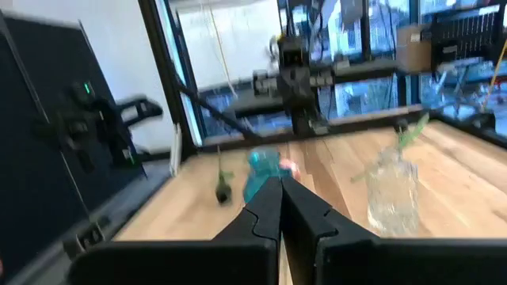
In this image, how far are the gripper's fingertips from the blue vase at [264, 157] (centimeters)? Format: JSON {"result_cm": 24.3}
